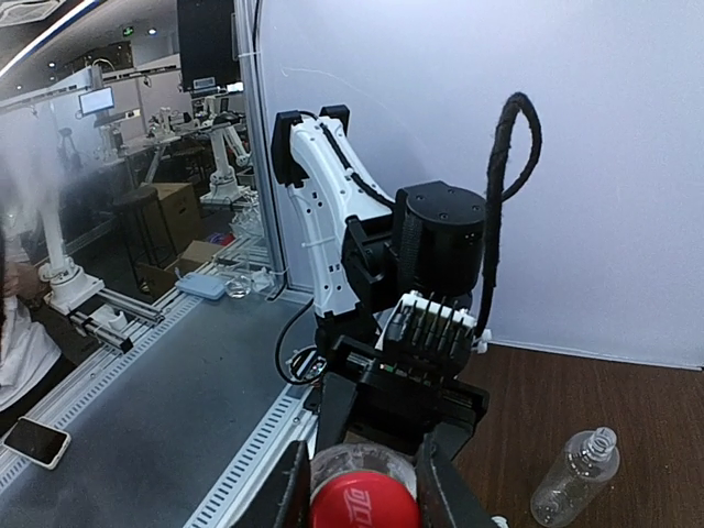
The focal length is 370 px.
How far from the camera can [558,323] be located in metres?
0.647

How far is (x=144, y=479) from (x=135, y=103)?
11.859 feet

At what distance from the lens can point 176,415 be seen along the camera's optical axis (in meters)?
0.545

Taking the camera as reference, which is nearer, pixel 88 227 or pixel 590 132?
pixel 590 132

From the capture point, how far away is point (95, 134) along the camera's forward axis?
101.78 inches

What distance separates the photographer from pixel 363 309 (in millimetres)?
532

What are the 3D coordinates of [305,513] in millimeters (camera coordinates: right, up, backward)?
(-13, -64, -79)

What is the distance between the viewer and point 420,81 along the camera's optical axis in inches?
21.45

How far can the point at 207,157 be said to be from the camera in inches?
137.41

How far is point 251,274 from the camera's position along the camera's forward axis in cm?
87.9

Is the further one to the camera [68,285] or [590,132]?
[68,285]

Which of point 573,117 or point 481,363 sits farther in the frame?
point 481,363

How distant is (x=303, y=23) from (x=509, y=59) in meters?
0.353

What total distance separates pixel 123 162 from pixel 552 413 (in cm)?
353.2

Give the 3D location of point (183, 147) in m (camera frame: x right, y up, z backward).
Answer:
(-1.765, 1.153, -3.389)

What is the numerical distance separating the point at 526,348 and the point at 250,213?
2.836 feet

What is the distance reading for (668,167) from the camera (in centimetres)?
44.7
